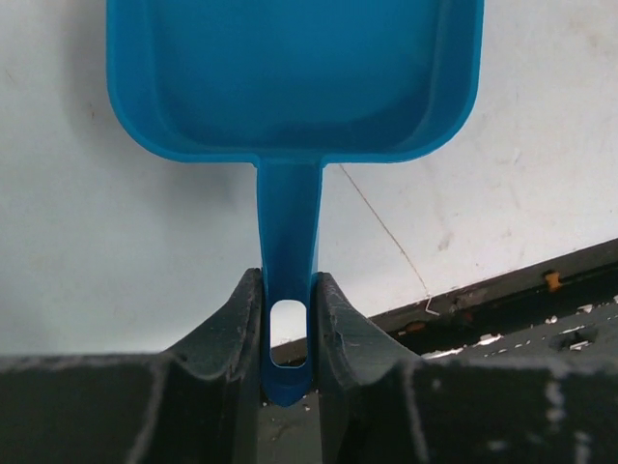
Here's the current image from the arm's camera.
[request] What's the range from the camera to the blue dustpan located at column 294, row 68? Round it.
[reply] Approx. 13 cm.
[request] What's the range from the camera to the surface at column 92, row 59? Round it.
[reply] Approx. 15 cm.
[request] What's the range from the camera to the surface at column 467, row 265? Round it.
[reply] Approx. 19 cm.
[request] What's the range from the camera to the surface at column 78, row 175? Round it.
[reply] Approx. 16 cm.
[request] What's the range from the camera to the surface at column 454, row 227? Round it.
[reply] Approx. 18 cm.
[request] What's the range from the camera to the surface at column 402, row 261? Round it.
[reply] Approx. 18 cm.
